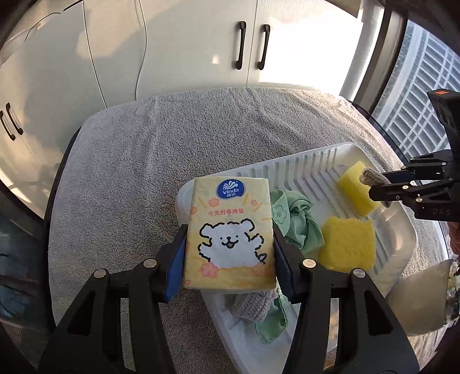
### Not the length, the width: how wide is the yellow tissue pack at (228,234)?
Something like 2.0 inches.

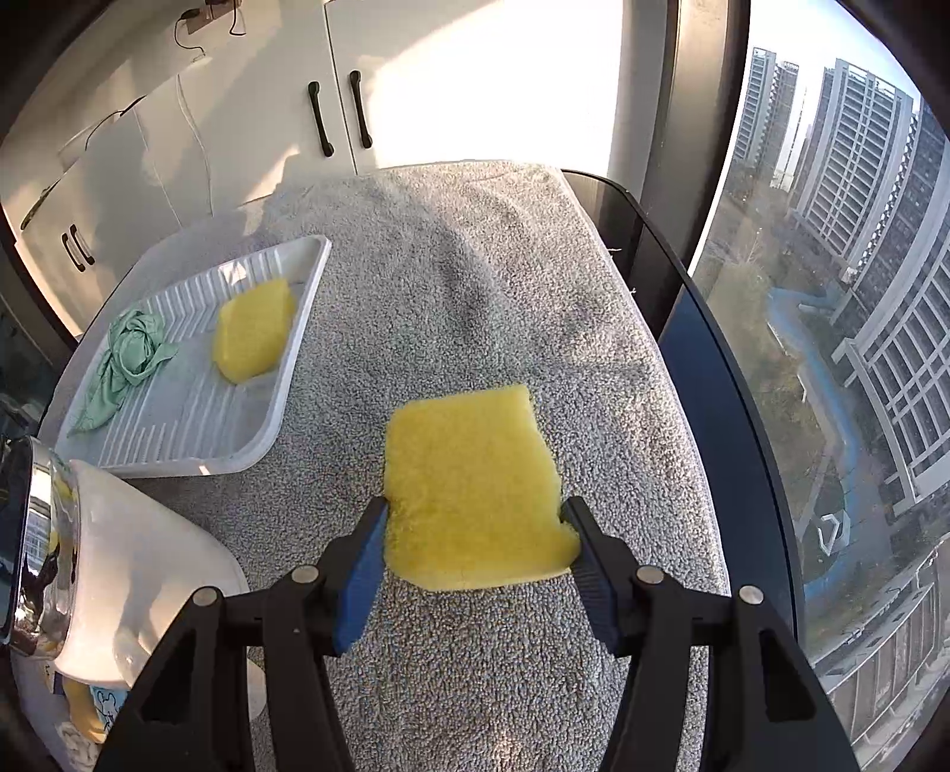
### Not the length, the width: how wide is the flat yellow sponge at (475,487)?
Something like 2.1 inches.

